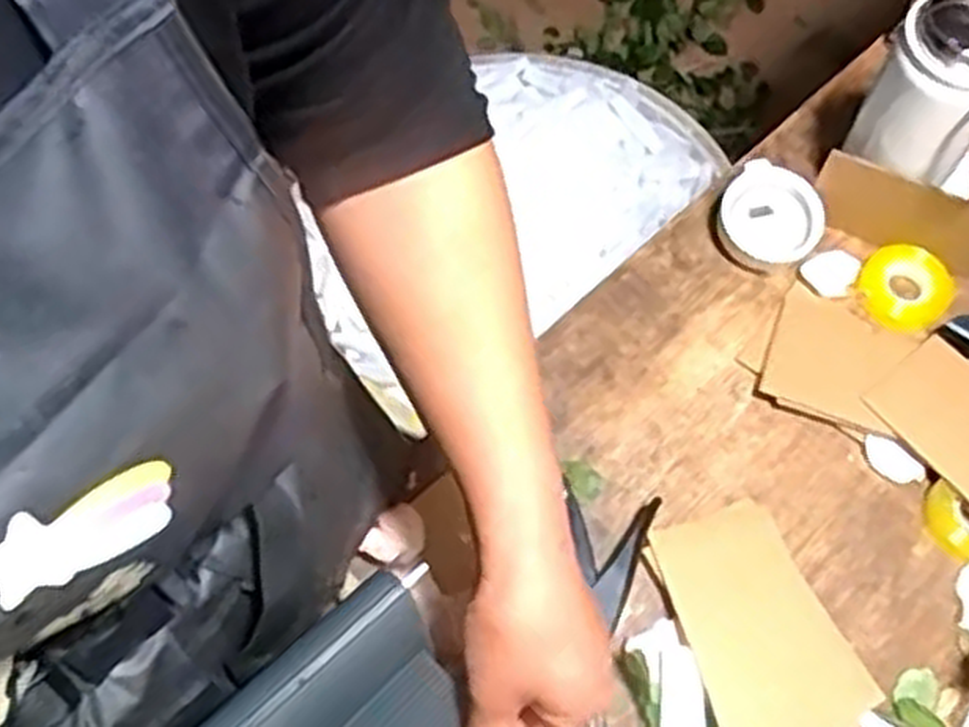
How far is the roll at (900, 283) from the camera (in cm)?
69.6
